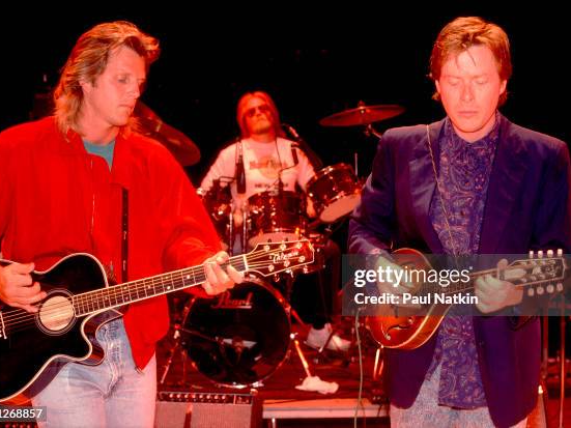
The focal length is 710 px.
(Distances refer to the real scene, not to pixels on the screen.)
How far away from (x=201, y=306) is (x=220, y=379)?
2.01 ft

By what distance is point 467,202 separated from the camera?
8.49ft

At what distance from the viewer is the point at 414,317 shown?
2.63 m

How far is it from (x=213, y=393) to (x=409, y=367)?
194cm

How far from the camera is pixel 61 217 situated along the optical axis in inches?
113

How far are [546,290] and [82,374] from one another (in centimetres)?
175

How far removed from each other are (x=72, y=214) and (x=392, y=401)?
1460 millimetres

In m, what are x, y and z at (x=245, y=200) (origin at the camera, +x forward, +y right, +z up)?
(6.95, -0.39, 0.13)

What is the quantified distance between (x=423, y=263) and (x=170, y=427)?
7.34 feet

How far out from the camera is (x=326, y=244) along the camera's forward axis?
6.88m

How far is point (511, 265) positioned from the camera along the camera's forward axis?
2.47m

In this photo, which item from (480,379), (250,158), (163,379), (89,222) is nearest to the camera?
(480,379)

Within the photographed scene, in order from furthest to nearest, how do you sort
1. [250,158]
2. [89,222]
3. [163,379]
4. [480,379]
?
[250,158] → [163,379] → [89,222] → [480,379]

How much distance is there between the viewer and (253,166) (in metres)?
7.33

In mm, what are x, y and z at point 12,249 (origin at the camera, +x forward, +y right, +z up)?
(2927, -1121, -145)

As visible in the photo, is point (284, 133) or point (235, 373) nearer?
point (235, 373)

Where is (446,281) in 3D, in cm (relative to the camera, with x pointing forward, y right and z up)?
(262, 59, -25)

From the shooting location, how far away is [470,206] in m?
2.58

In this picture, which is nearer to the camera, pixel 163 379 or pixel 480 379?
pixel 480 379

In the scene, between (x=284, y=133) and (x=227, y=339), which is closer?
(x=227, y=339)

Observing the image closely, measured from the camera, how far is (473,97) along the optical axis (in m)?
2.55

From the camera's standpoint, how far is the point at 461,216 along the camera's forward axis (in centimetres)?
258

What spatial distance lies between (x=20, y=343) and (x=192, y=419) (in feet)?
5.13
